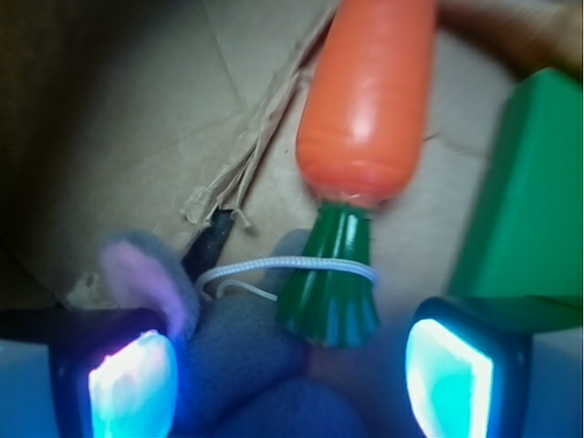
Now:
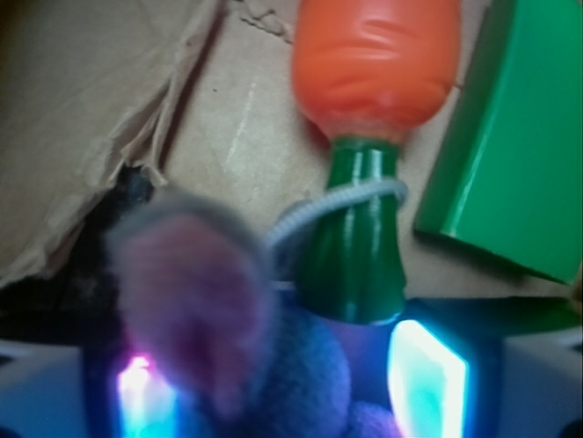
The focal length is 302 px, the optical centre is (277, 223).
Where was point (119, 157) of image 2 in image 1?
[215, 202]
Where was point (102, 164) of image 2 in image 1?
[203, 207]
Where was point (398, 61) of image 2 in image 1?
moved
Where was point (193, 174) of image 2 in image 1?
[265, 216]
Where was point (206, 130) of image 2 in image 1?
[278, 182]
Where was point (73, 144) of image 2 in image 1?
[170, 184]
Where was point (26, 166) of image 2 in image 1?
[128, 197]
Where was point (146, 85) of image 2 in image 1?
[237, 148]
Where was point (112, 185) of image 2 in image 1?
[209, 224]
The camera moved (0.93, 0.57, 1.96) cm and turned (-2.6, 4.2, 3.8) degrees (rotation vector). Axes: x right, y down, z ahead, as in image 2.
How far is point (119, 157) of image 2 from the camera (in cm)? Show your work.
In image 1: (215, 202)
Lens distortion: small
Corrected for the turn = (215, 202) rotated by (2.6, -4.2, -3.8) degrees = (189, 193)
Parallax in x = 189 - 119 = 70 px
Pixels from centre = 189 - 277 = -88 px
Depth = (focal length * move right - pixels from centre * move ahead) / parallax = (302 * 0.93 - (-88) * 1.96) / 70 = (280.86 - (-172.48)) / 70 = 453.34 / 70 = 6.5 cm
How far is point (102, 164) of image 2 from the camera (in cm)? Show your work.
In image 1: (203, 207)
Lens distortion: small
Corrected for the turn = (203, 207) rotated by (2.6, -4.2, -3.8) degrees = (177, 199)
Parallax in x = 177 - 102 = 75 px
Pixels from centre = 177 - 277 = -100 px
Depth = (focal length * move right - pixels from centre * move ahead) / parallax = (302 * 0.93 - (-100) * 1.96) / 75 = (280.86 - (-196)) / 75 = 476.86 / 75 = 6.4 cm
